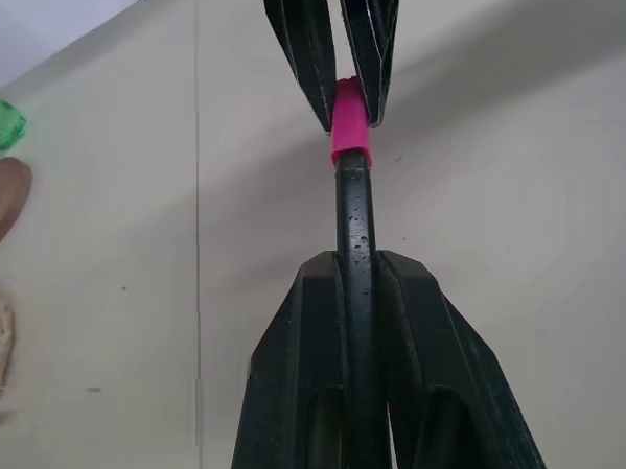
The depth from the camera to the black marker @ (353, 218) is 98 mm.
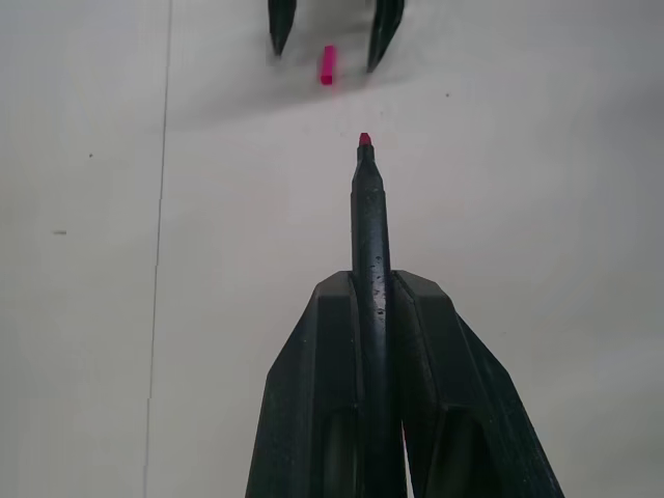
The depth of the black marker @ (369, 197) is 103 mm.
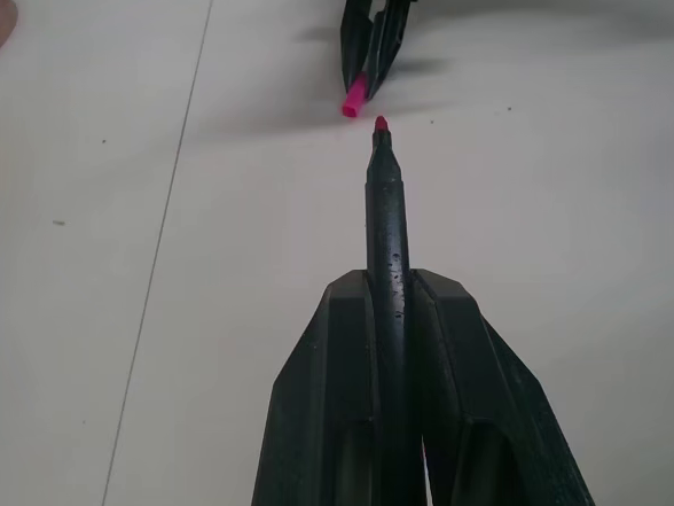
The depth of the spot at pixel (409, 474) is 72 mm.
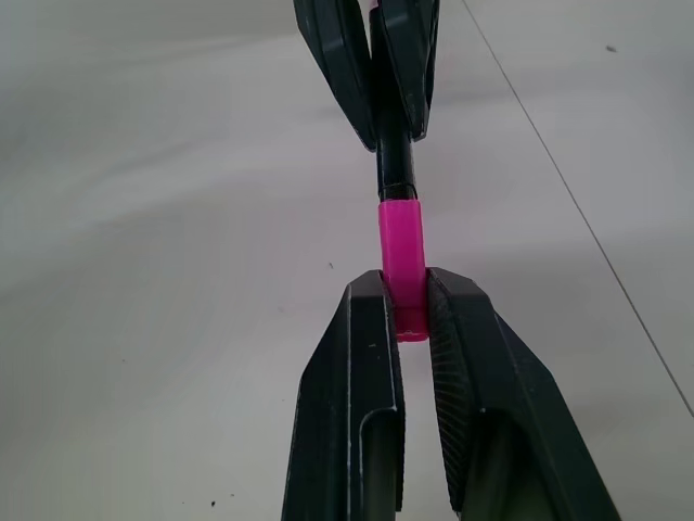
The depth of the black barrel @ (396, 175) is 106 mm.
